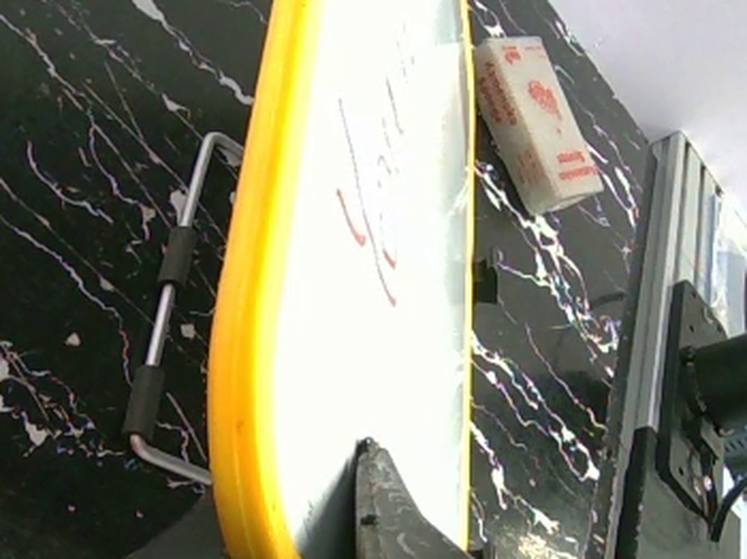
* **TCP to the small white eraser along tool axis:** 38.6 cm
* **the small white eraser offset from gripper (L/R):** Right: 13.0 cm
